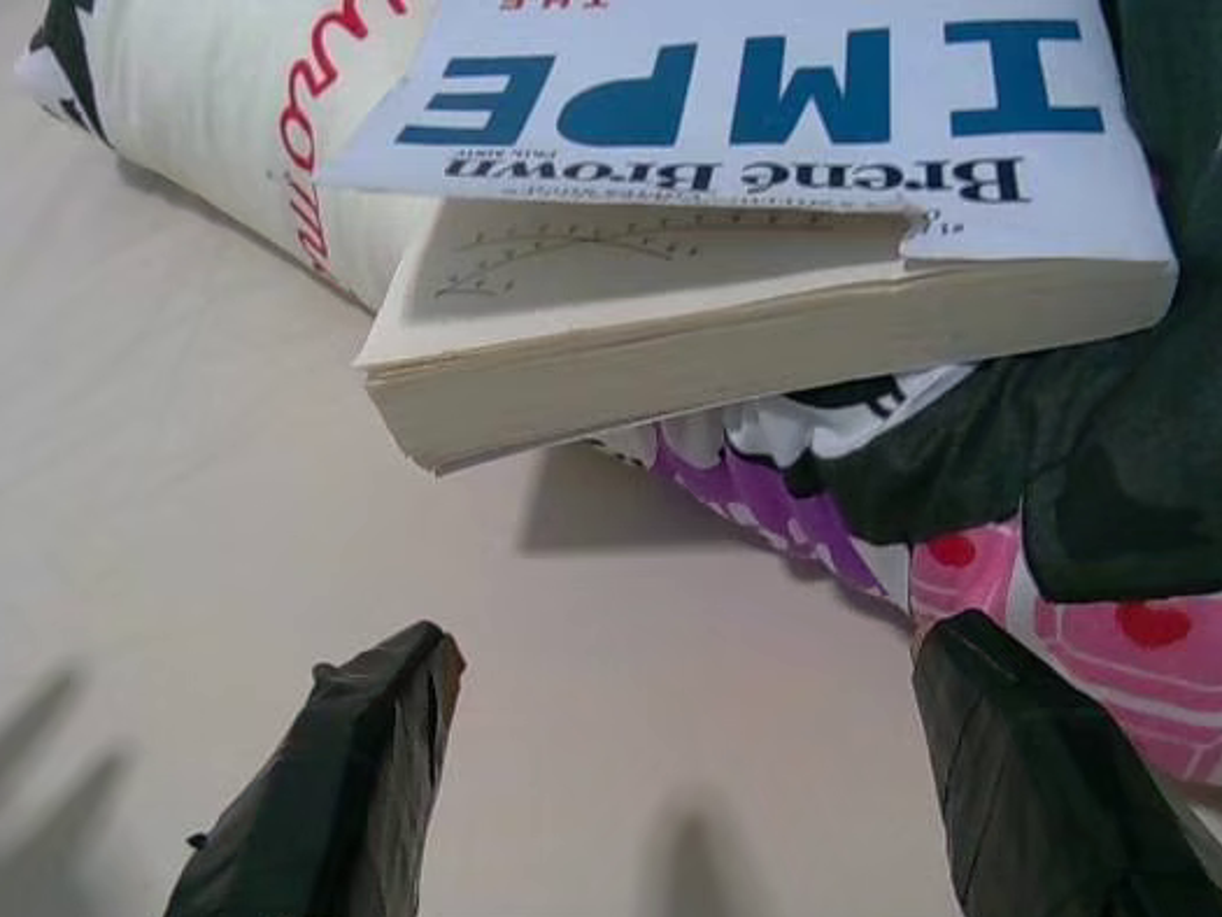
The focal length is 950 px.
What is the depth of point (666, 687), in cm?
21.4
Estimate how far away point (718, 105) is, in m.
0.186
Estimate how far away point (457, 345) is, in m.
0.190
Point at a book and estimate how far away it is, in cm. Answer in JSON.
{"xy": [780, 196], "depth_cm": 16.0}
